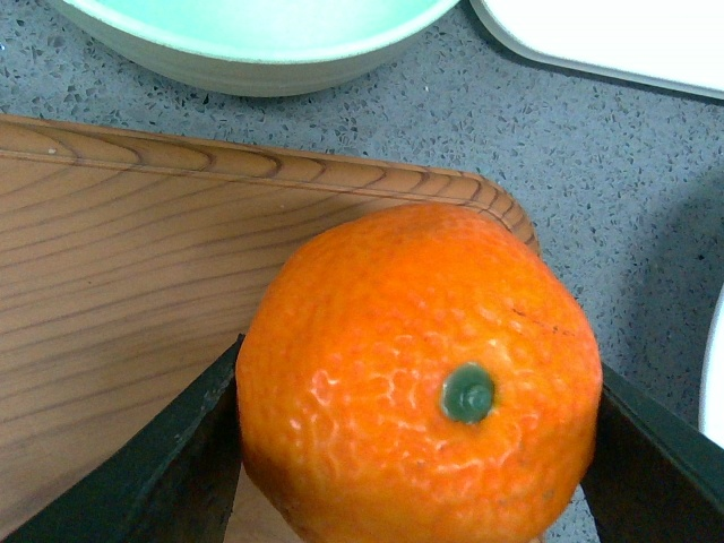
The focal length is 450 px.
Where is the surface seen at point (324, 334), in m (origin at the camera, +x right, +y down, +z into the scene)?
(-0.006, 0.008, 0.068)

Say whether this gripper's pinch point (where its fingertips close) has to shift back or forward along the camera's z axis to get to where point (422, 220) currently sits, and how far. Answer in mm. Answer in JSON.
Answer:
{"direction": "back", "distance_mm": 23}

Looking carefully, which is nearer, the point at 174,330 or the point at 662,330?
the point at 174,330

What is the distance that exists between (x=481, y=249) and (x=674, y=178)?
0.16m

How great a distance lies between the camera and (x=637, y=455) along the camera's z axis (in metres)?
0.07

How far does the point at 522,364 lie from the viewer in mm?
67

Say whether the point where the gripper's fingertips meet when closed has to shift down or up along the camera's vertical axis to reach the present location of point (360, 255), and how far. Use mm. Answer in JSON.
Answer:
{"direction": "up", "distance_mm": 22}

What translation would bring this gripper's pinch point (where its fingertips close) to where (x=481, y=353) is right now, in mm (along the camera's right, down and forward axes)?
(7, -7, -36)

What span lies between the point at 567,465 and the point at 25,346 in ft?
0.42

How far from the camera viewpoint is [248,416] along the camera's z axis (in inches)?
2.91

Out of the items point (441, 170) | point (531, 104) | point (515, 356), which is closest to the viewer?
point (515, 356)

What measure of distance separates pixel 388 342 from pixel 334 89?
11.8 cm

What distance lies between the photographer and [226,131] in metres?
0.14

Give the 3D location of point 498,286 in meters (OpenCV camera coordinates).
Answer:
(0.021, 0.001, 0.070)

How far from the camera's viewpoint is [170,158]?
0.13m

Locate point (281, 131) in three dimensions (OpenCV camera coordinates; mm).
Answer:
(-26, -48, 148)

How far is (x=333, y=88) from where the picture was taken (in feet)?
0.51

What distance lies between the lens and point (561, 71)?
18.0 cm

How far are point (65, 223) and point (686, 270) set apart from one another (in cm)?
22.1

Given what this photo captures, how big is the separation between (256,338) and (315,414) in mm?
19

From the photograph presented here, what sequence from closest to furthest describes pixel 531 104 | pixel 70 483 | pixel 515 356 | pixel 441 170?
pixel 515 356
pixel 70 483
pixel 441 170
pixel 531 104

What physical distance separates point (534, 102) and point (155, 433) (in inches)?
6.74

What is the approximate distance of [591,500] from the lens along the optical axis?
0.09 metres

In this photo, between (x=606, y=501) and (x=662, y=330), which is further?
(x=662, y=330)

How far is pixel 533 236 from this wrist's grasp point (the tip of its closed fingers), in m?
0.08

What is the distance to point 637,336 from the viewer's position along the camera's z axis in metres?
0.17
